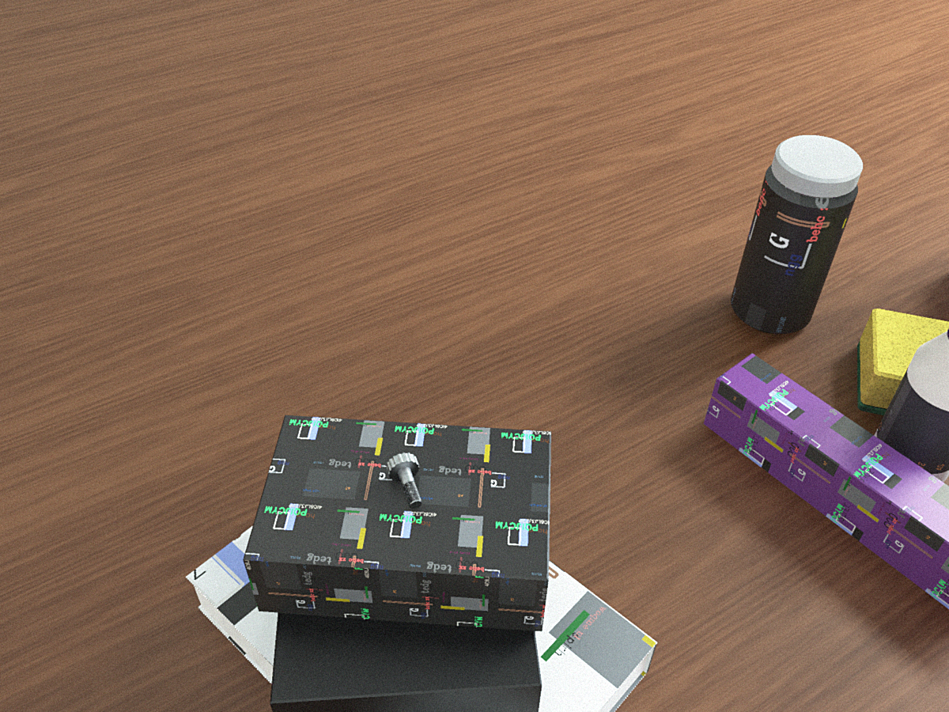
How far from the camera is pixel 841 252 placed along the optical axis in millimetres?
753

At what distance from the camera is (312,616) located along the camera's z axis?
421 mm

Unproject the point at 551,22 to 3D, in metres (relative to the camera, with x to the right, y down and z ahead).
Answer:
(0.088, -0.381, 1.044)

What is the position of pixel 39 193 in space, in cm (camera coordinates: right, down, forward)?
(-38.0, -14.2, 80.0)

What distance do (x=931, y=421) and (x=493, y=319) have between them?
0.305 m

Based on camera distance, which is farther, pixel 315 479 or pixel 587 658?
pixel 587 658

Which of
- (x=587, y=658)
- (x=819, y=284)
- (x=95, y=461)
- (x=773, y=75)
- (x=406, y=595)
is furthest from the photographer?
(x=773, y=75)

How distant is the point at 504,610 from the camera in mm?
405

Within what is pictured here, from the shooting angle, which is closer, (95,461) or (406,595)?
(406,595)

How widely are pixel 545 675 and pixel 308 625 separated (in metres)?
0.124

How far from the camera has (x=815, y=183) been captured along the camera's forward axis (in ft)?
1.923

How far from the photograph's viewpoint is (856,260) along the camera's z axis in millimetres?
746

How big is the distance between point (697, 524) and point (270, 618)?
0.854 feet

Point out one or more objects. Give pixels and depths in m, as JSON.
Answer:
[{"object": "box", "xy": [395, 550], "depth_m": 0.394}]

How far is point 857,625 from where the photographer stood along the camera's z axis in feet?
1.692

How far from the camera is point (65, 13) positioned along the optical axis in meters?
1.047

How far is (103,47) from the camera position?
991mm

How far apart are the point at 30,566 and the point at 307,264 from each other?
12.07 inches
